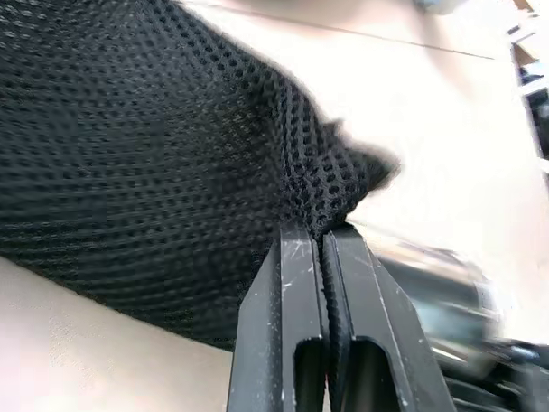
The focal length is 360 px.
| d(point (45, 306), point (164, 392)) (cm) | 5 |
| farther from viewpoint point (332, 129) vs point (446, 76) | point (446, 76) |
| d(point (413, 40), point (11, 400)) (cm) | 37 |
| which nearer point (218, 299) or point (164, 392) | point (218, 299) |
